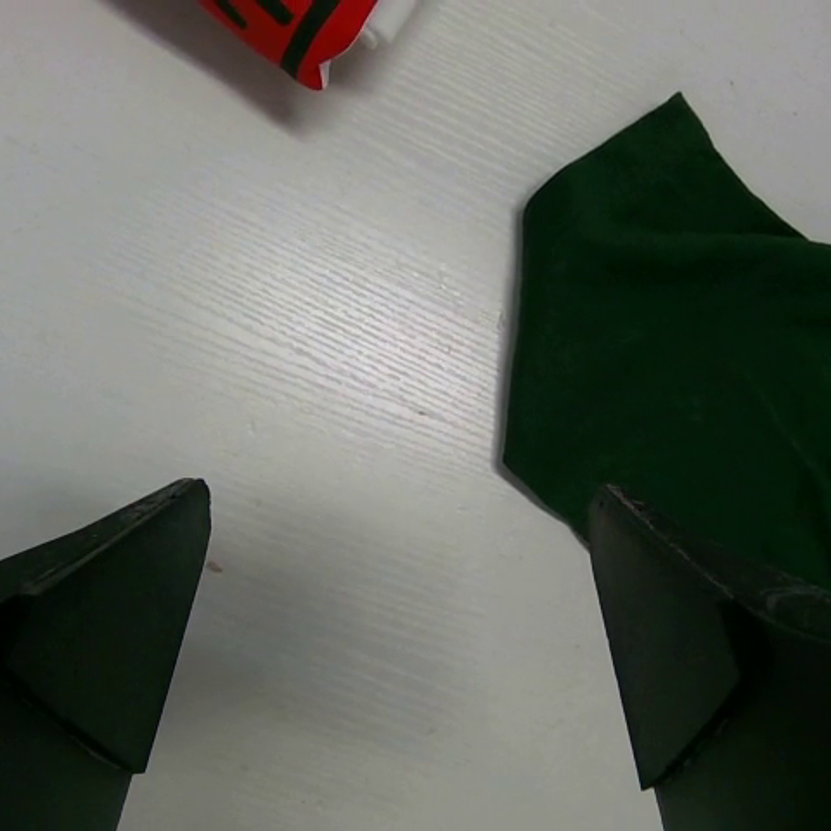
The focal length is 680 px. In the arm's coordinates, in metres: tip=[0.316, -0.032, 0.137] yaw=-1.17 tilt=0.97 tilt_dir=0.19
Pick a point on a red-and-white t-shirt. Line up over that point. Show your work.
Red-and-white t-shirt: at (303, 26)
Spot straight below the gripper: (321, 480)
Offset right in the image: about -0.014 m
Offset up in the image: about 0.151 m
Image right, in the arm's axes = (cos(yaw), sin(yaw)) = (cos(-1.17), sin(-1.17)) = (0.390, -0.921)
Image up, in the arm's axes = (-sin(yaw), cos(yaw)) = (0.921, 0.390)
Move = offset right * image right + offset up * image up = -0.014 * (0.390, -0.921) + 0.151 * (0.921, 0.390) = (0.134, 0.072) m
New position = tip + move = (0.316, -0.032) + (0.134, 0.072) = (0.450, 0.040) m
Length of the move = sqrt(0.134^2 + 0.072^2) = 0.152 m
Lined up to begin with (within 0.02 m)? 0.152 >= 0.02, so no
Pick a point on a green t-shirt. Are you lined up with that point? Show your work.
Green t-shirt: at (693, 347)
Spot straight below the gripper: (321, 480)
Offset right in the image: about 0.165 m
Offset up in the image: about 0.059 m
Image right, in the arm's axes = (cos(yaw), sin(yaw)) = (cos(-1.17), sin(-1.17)) = (0.390, -0.921)
Image up, in the arm's axes = (-sin(yaw), cos(yaw)) = (0.921, 0.390)
Move = offset right * image right + offset up * image up = 0.165 * (0.390, -0.921) + 0.059 * (0.921, 0.390) = (0.119, -0.129) m
New position = tip + move = (0.316, -0.032) + (0.119, -0.129) = (0.435, -0.161) m
Length of the move = sqrt(0.119^2 + (-0.129)^2) = 0.176 m
Lined up (within 0.02 m)? 0.176 >= 0.02, so no
